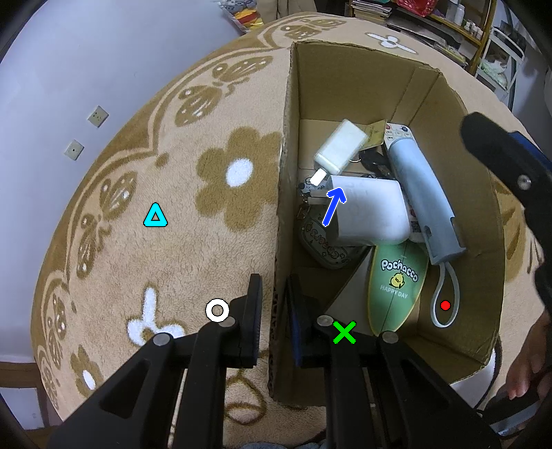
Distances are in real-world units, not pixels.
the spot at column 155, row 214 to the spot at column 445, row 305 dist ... 30.6cm
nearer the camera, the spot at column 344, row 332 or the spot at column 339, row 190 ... the spot at column 344, row 332
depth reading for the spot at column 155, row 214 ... 22.2cm
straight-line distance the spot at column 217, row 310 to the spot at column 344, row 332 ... 14.8cm
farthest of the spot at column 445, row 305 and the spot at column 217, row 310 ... the spot at column 217, row 310
